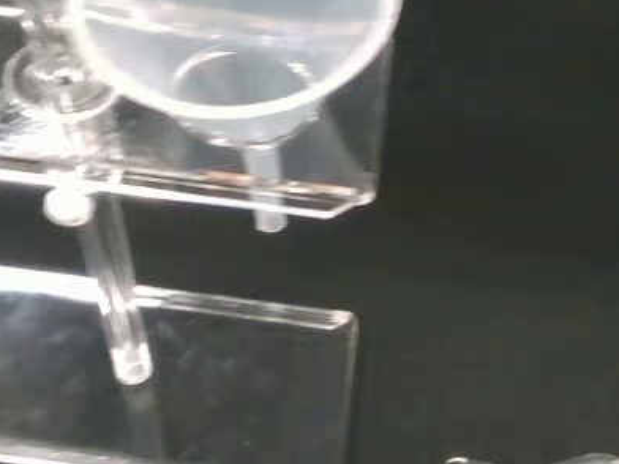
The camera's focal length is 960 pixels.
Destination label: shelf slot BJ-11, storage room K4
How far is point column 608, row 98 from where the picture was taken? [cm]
57.2 cm
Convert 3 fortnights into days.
42 days
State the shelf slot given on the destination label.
Slot BJ-11
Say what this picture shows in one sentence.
A wide translucent funnel and a long clear tube are held in a transparent stand against a dark background.
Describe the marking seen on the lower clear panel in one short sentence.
It has pale, cloudy smudges or reflections.
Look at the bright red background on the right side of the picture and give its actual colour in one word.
Black
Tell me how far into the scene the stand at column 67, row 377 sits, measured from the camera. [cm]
43.9 cm
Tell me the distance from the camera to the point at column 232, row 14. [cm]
29.5 cm
